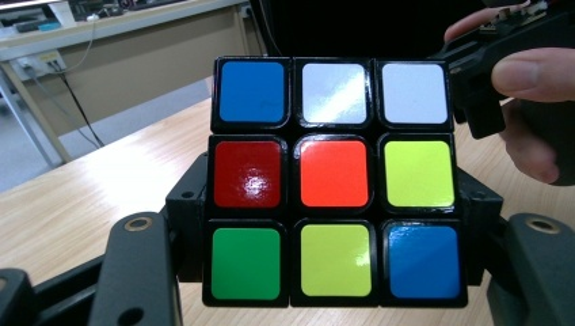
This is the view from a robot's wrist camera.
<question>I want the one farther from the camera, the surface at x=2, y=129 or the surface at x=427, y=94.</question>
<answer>the surface at x=2, y=129</answer>
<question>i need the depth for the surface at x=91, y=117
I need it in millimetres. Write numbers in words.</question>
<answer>one thousand three hundred ninety-seven millimetres</answer>
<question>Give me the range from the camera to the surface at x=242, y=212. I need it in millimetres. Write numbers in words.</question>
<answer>seventy-six millimetres</answer>
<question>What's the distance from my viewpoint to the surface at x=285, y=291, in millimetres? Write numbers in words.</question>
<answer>seventy-three millimetres</answer>
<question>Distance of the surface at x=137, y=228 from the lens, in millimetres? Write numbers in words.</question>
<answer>seventy-one millimetres</answer>
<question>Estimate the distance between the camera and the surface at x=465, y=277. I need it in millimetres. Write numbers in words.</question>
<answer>seventy-two millimetres</answer>
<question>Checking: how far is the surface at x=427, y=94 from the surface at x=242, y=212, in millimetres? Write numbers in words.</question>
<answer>fifty-eight millimetres</answer>
